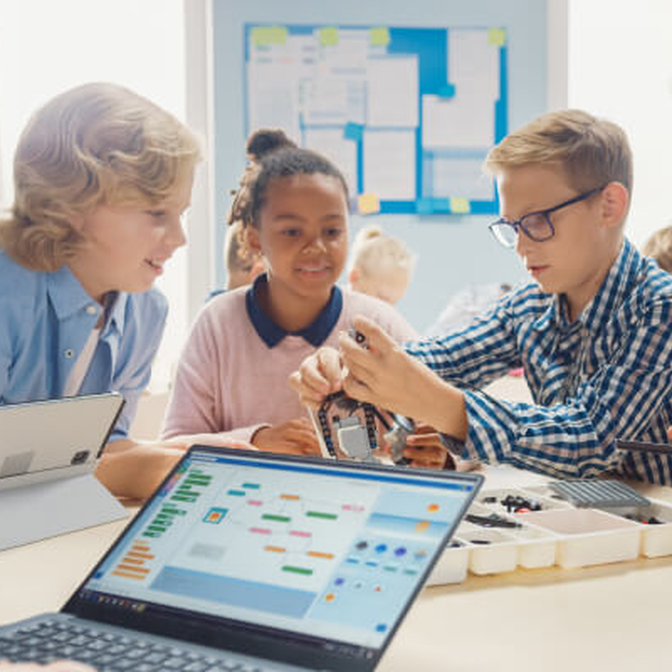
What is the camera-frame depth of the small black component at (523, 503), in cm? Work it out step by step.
Opposite edges: (499, 503), (540, 503)
Real span across the view ≈ 5.2 cm
Apparent span = 540 − 499 = 41 px
Focal length ≈ 940 px
Distance from the camera = focal length × real span / apparent span = 940 × 5.2 / 41 = 119.2 cm
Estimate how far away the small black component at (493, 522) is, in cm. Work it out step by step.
Opposite edges: (464, 519), (521, 524)
Real span across the view ≈ 6.8 cm
Apparent span = √((521 − 464)² + (524 − 519)²) = 57 px
Distance from the camera = focal length × real span / apparent span = 940 × 6.8 / 57 = 112.1 cm
